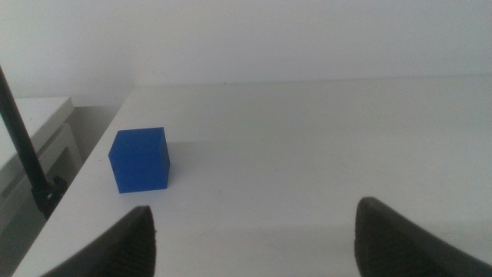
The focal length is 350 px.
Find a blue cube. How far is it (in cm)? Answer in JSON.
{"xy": [140, 160], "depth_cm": 36.4}
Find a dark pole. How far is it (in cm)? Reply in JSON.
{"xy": [28, 161], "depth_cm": 46.2}
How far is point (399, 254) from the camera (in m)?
0.088
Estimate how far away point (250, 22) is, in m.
0.576
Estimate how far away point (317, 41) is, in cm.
59.1
